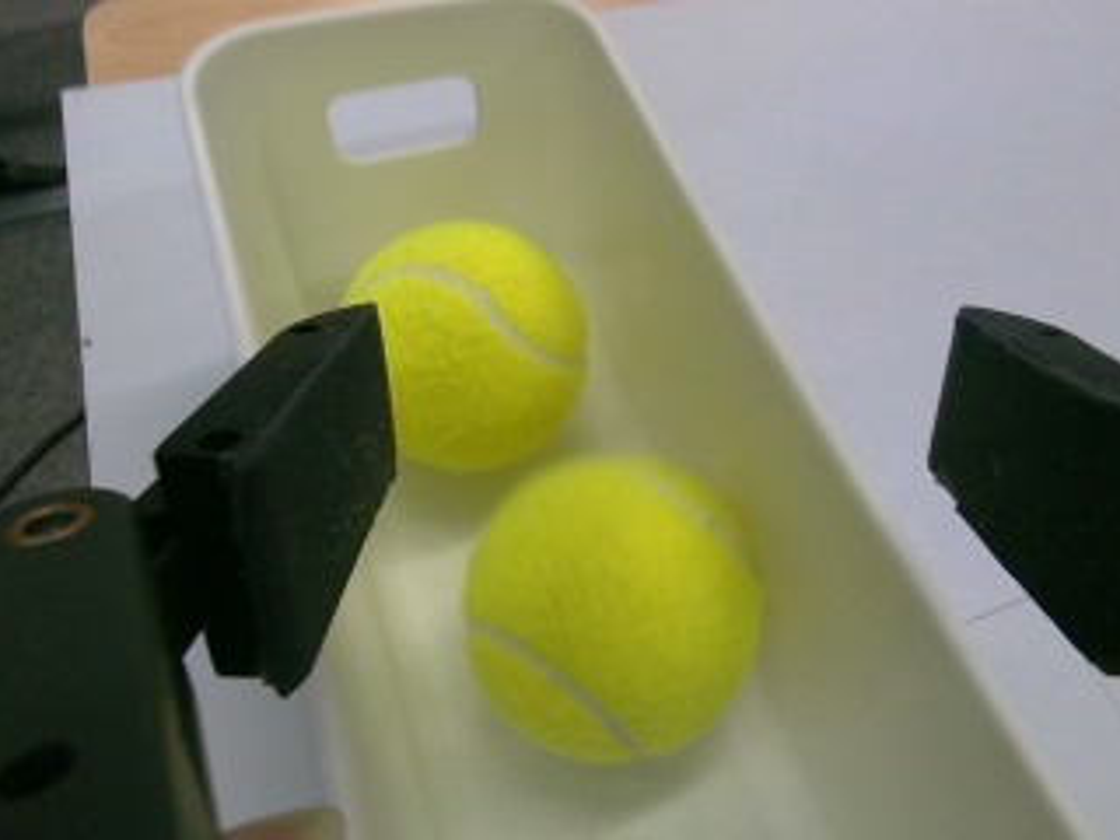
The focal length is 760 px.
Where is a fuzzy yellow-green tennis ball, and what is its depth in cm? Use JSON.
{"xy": [614, 586], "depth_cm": 15.5}
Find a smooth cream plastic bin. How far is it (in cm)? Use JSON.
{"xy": [694, 404], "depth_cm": 19.1}
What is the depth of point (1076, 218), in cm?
30.2
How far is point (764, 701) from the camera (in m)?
0.189
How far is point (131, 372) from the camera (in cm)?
23.6
